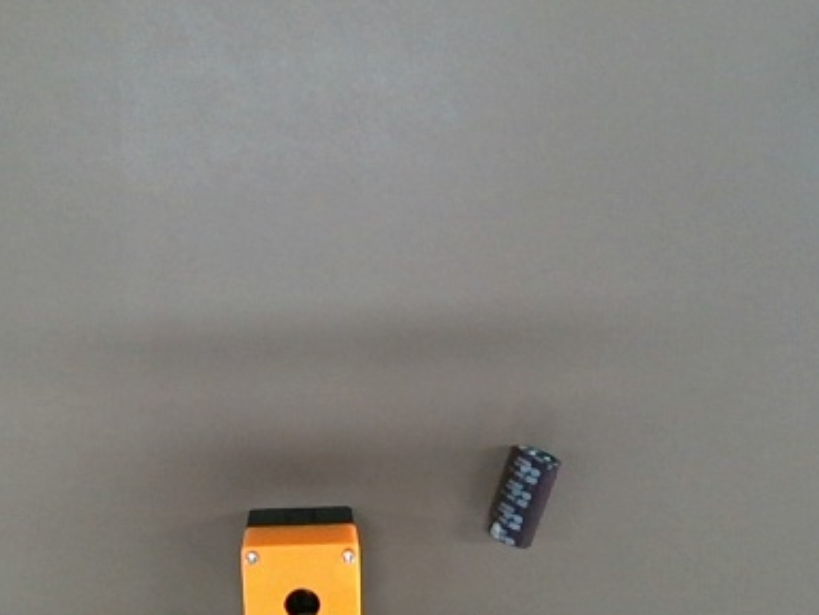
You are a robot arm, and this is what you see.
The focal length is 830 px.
Operator: Given the location of the orange cube box at (301, 588), what camera-frame translation (left/right, up/down, forward/back) would bring the black ribbed block at (523, 494) to it? Use millimeters. No need to be exact. Count right and down and forward as positive.
Robot: (-143, 52, -30)
Operator: Is the 21 mm opening of the gripper too small for the black ribbed block at (523, 494)? (yes/no)
Robot: Yes
